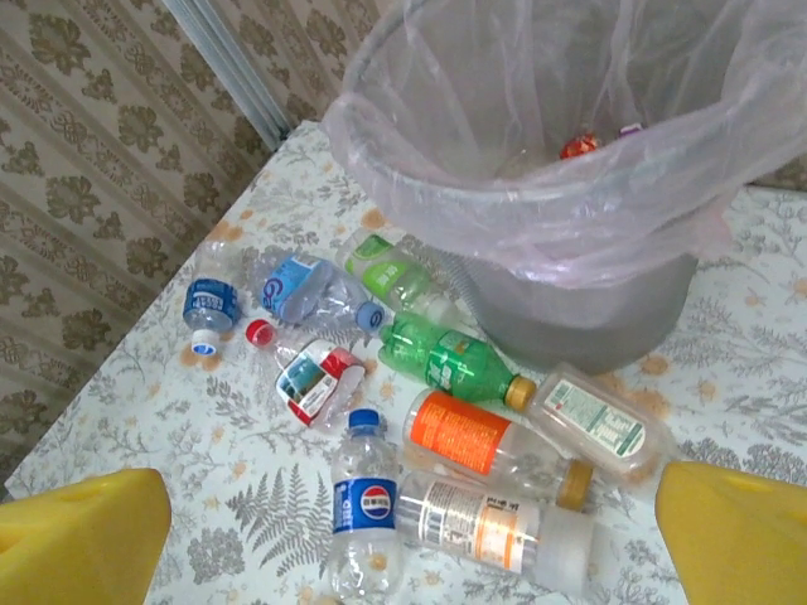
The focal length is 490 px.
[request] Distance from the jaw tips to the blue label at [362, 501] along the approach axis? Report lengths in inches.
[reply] 9.2 inches
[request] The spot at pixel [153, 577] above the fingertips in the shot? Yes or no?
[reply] No
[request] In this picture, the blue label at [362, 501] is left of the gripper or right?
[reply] Left
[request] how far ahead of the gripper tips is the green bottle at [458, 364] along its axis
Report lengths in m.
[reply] 0.312 meters
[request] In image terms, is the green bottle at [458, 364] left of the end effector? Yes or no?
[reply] No
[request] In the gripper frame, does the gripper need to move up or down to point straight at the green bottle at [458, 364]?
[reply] Down
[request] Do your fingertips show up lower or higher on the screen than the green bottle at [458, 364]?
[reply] Lower
